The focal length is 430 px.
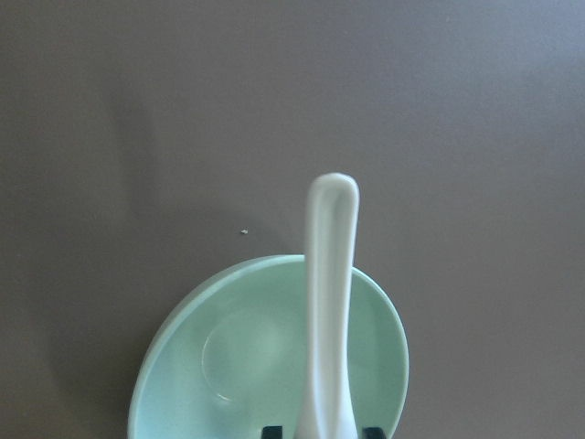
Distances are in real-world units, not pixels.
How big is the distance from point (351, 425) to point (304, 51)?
0.184 m

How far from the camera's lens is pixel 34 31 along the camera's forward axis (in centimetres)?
17.9

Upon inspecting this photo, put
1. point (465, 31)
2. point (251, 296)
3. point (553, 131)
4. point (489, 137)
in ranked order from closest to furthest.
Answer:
point (251, 296)
point (465, 31)
point (489, 137)
point (553, 131)

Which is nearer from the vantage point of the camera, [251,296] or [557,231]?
[251,296]

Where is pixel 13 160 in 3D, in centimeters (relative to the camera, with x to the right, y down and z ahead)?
(-12.0, -2.6, 18.2)

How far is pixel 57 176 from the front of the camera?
0.189 m

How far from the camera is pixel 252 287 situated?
22.6cm

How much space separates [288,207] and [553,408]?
1.044ft

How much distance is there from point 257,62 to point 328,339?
0.143 m

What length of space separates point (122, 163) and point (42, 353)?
95 mm

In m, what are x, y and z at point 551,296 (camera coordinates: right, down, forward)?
(0.214, 0.062, 0.351)

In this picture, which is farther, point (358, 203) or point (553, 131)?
point (553, 131)

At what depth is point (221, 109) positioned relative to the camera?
21.6 centimetres

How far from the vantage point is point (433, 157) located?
0.279m

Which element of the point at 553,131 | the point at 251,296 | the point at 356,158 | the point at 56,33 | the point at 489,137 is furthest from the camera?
the point at 553,131

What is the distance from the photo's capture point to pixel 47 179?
0.617ft

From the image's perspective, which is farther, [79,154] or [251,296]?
[251,296]

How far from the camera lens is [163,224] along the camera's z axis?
0.212m

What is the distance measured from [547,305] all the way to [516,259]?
60 mm

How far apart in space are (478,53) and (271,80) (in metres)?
0.152

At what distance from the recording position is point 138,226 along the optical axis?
207 mm

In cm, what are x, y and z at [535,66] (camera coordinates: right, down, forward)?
(17.6, -11.3, 30.8)

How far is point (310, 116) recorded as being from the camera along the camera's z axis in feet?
0.780
